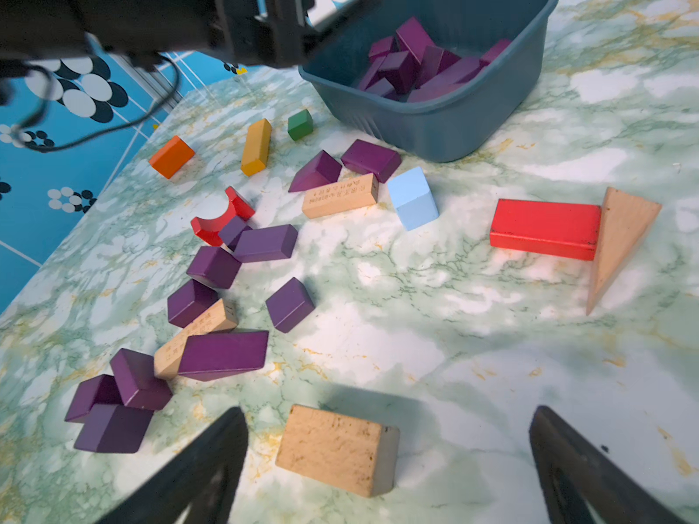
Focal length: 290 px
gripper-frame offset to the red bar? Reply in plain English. In the end effector's own frame, reaching the red bar takes a move of 102 mm right, 19 mm up and 112 mm forward.
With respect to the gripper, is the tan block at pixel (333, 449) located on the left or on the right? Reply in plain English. Compared with the jaws, the tan block at pixel (333, 449) is off to the left.
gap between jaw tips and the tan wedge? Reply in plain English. The gap from the gripper tips to the tan wedge is around 151 mm.
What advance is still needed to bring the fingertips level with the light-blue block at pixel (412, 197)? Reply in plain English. In the pointing direction, the distance still to close between the jaws and the light-blue block at pixel (412, 197) is 151 mm.
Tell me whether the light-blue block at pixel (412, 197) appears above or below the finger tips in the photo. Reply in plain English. The light-blue block at pixel (412, 197) appears above the finger tips in the photo.
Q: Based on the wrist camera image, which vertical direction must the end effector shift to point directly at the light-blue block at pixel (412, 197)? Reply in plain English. To point right at the light-blue block at pixel (412, 197), the image-frame shift for the gripper is up.
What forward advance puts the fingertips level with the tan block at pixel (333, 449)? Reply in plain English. Projected onto the approach axis, the distance from the fingertips to the tan block at pixel (333, 449) comes to 31 mm.
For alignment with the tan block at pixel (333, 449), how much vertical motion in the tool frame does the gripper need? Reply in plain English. In the gripper's frame, the tan block at pixel (333, 449) sits relative to its pointing line, up or down, at 63 mm down.
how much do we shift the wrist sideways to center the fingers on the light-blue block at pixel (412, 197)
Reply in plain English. To line the gripper up with the light-blue block at pixel (412, 197), it needs to move 22 mm right.
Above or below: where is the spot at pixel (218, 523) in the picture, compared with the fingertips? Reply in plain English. In the picture, the spot at pixel (218, 523) is below the fingertips.
